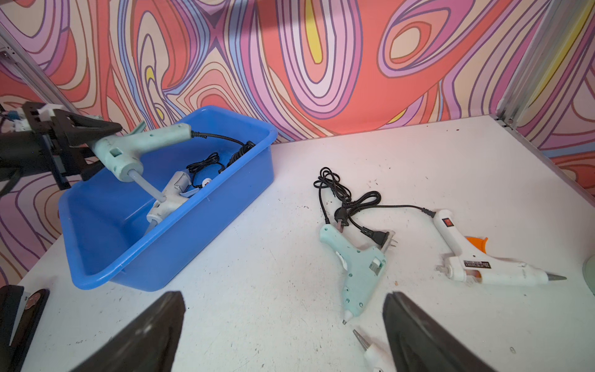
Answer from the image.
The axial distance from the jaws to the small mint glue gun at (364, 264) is 6.9 inches.
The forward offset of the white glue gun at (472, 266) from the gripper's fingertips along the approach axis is 6.0 inches.
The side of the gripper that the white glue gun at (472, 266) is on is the right.
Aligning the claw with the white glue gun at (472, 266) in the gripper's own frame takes 10.1 inches to the right and 5.4 inches down.
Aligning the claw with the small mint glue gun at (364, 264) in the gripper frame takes 4.6 inches to the right and 6.2 inches down.
